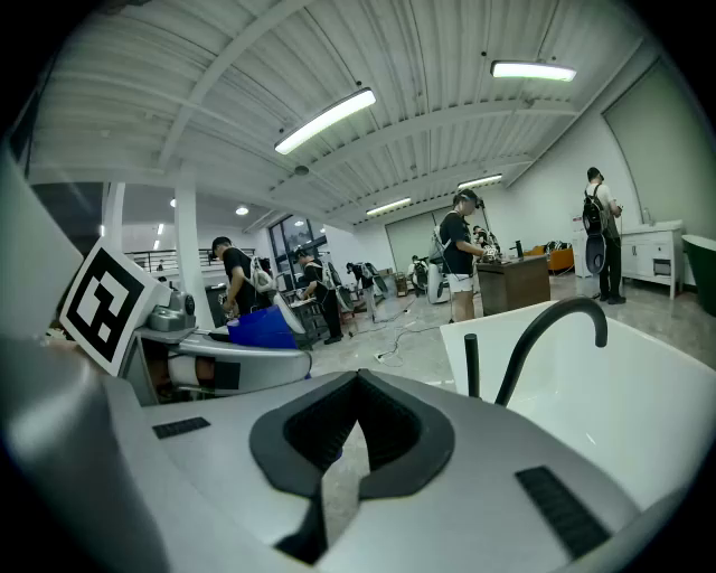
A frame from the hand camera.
Distance of point column 337, row 181 relative to point column 482, row 288, in m?
approximately 3.03m
Measure the straight-line distance from point column 391, row 359 to point column 426, row 206. In m, please.
approximately 4.52m
Ranking point column 340, row 156 and point column 391, row 359 by distance from the camera, which comes out farther?
point column 340, row 156
Depth ordering question: point column 488, row 226 in front of point column 427, row 153 relative to the camera? (Y/N)
N
